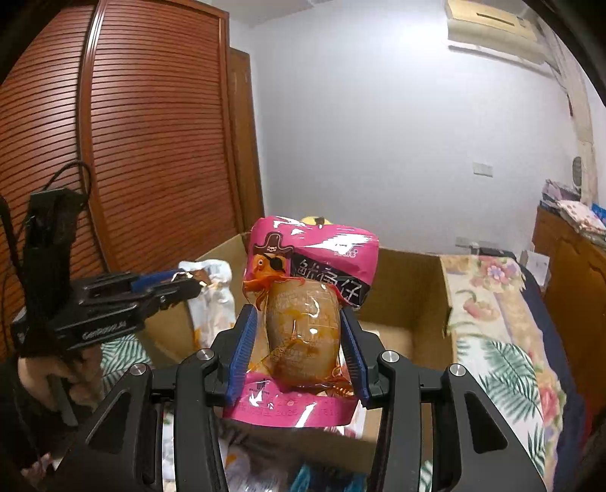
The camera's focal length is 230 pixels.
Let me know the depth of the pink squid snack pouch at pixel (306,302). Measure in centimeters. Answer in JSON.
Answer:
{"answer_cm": 10.2}
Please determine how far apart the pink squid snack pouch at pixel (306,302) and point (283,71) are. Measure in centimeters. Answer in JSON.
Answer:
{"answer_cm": 221.8}
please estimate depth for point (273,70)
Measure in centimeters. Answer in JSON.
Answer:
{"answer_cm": 164.3}
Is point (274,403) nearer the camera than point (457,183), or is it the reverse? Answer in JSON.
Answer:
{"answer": "point (274,403)"}
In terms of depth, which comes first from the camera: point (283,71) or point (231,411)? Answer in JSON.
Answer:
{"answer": "point (231,411)"}
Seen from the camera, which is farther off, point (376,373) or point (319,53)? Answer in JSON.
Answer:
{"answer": "point (319,53)"}
